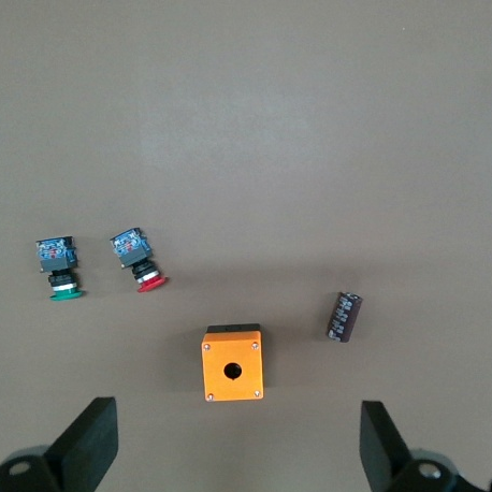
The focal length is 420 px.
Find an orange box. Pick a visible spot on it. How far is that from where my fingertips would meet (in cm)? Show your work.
Where the fingertips would meet: at (242, 410), depth: about 16.4 cm
Orange box: at (230, 348), depth: about 50.6 cm
Ahead = object depth - fingertip depth = 50.6 - 16.4 = 34.2 cm
Right of the fingertips: about -3.8 cm
Down from the fingertips: about 4.9 cm
Total distance = sqrt(ahead^2 + right^2 + down^2) = sqrt(34.2^2 + (-3.8)^2 + 4.9^2) = 34.8 cm
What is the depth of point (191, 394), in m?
0.580
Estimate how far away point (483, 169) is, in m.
0.539
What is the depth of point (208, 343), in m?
0.505
